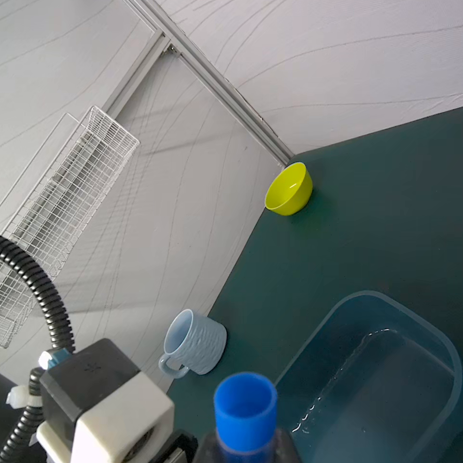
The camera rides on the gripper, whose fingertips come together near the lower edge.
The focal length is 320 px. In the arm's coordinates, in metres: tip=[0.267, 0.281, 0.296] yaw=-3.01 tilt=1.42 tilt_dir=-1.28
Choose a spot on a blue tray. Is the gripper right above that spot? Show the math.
Blue tray: pixel (462, 384)
Spot straight below the gripper: below the image
Error right in the image ≈ 0.031 m
Error up in the image ≈ 0.105 m
Image right, in the arm's axes = (cos(yaw), sin(yaw)) = (cos(-3.01), sin(-3.01)) = (-0.991, -0.131)
Image up, in the arm's axes = (-sin(yaw), cos(yaw)) = (0.131, -0.991)
Move = error right × image right + error up × image up = 0.031 × (-0.991, -0.131) + 0.105 × (0.131, -0.991) = (-0.017, -0.108) m
Target = tip + move = (0.267, 0.281) + (-0.017, -0.108) = (0.250, 0.173) m
Length of the move = √((-0.017)² + (-0.108)²) = 0.109 m
Lined up (within 0.02 m)? 0.109 ≥ 0.02, so no
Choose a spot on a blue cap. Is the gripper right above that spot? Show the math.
Blue cap: pixel (245, 409)
Spot straight below the gripper: below the image
Error right in the image ≈ 0.016 m
Error up in the image ≈ 0.000 m
Image right, in the arm's axes = (cos(yaw), sin(yaw)) = (cos(-3.01), sin(-3.01)) = (-0.991, -0.131)
Image up, in the arm's axes = (-sin(yaw), cos(yaw)) = (0.131, -0.991)
Move = error right × image right + error up × image up = 0.016 × (-0.991, -0.131) + 0.000 × (0.131, -0.991) = (-0.016, -0.002) m
Target = tip + move = (0.267, 0.281) + (-0.016, -0.002) = (0.251, 0.279) m
Length of the move = √((-0.016)² + (-0.002)²) = 0.016 m
Lined up (within 0.02 m)? 0.016 < 0.02, so yes
